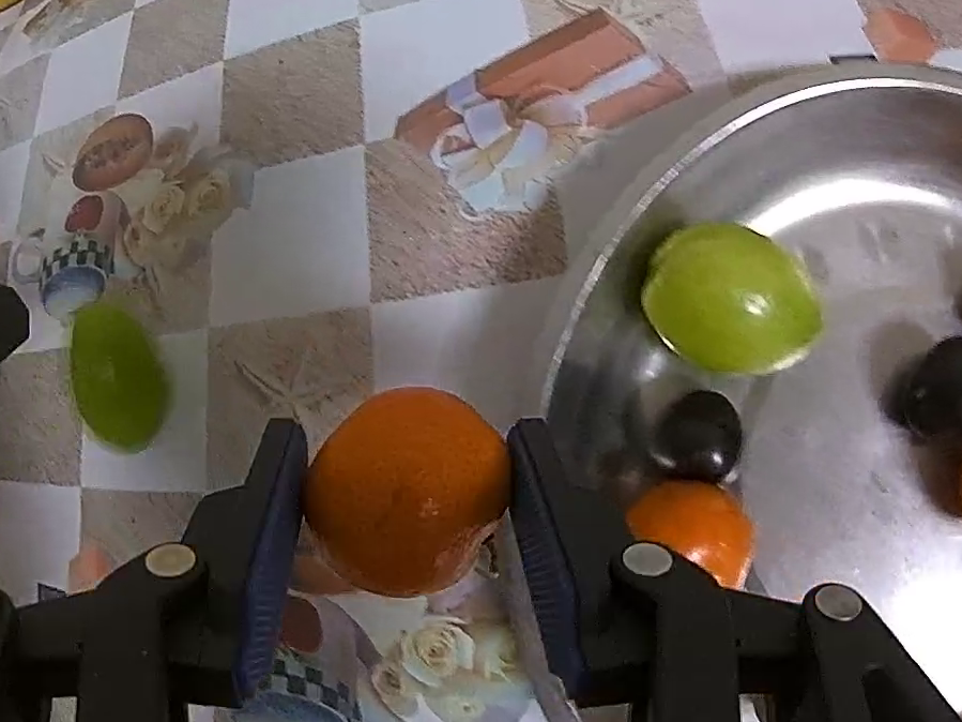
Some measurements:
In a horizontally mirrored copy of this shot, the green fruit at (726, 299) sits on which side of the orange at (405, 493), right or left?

left

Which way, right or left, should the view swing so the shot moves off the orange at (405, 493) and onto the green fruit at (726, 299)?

right

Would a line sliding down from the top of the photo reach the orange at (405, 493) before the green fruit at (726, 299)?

no

